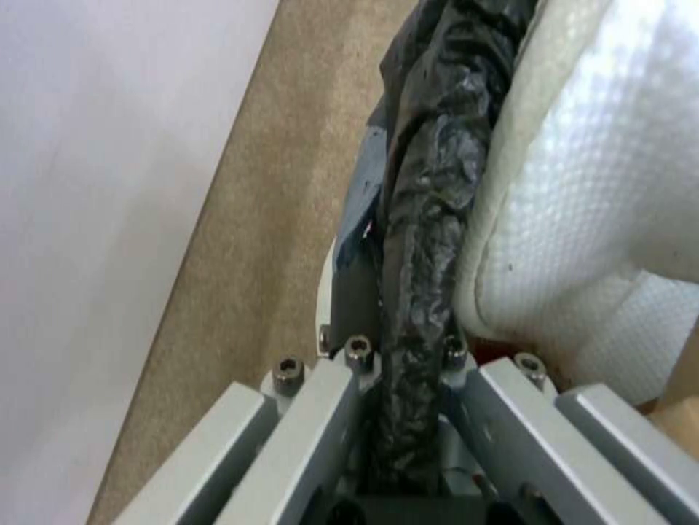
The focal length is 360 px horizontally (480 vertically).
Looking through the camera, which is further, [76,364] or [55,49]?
[76,364]

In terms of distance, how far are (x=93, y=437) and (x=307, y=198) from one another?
0.34 meters

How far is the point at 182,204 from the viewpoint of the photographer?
0.46 meters

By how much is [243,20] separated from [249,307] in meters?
0.33

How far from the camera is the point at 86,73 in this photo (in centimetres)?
28.7

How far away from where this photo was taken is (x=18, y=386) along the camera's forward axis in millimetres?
276

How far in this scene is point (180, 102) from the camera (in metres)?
0.42

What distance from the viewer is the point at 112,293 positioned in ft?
1.18

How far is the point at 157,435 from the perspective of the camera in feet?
1.38

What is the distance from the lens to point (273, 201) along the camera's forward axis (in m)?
0.53

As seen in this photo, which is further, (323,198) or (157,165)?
(323,198)

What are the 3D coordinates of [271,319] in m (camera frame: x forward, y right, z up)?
(0.472, -0.102, -0.057)

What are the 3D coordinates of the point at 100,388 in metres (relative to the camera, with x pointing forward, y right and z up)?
(0.366, -0.256, -0.097)

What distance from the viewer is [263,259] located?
19.69 inches

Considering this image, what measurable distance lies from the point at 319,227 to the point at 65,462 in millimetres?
343

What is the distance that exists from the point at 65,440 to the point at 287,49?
20.97 inches

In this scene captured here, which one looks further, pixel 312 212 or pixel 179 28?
pixel 312 212
